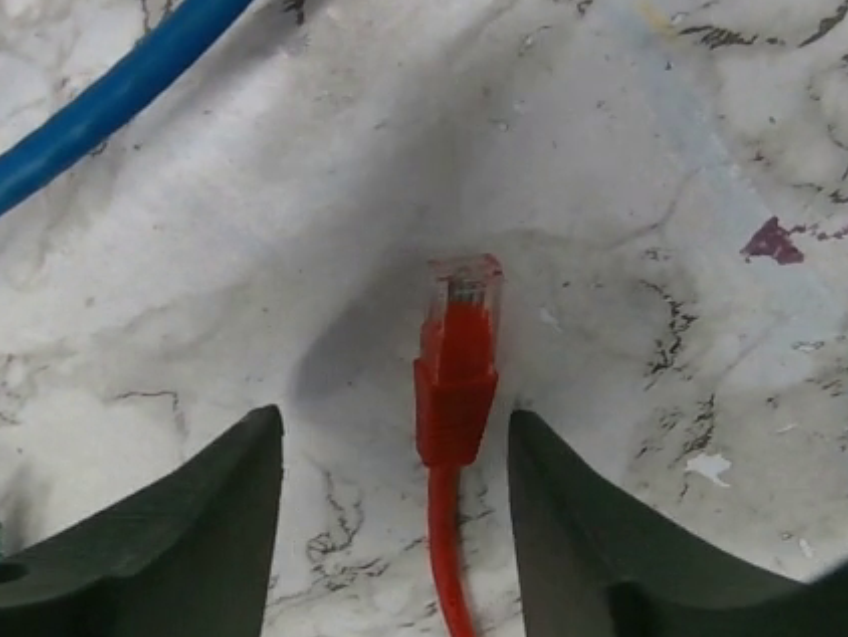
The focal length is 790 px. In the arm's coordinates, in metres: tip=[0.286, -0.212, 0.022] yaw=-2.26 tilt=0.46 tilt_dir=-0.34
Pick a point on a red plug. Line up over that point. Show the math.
Red plug: pixel (457, 378)
Spot straight below the gripper: (402, 406)
Offset right in the picture ≈ 0.012 m
Offset up in the picture ≈ 0.012 m
Picture right, in the arm's axes = (cos(yaw), sin(yaw)) = (cos(-2.26), sin(-2.26)) = (-0.636, -0.772)
Picture up, in the arm's axes = (-sin(yaw), cos(yaw)) = (0.772, -0.636)
Move = offset right · picture right + offset up · picture up = 0.012 · (-0.636, -0.772) + 0.012 · (0.772, -0.636) = (0.002, -0.017) m
New position = tip + move = (0.286, -0.212) + (0.002, -0.017) = (0.288, -0.229) m
Length of the move = √(0.002² + (-0.017)²) = 0.017 m
Lined up already (within 0.02 m)? 0.017 < 0.02, so yes
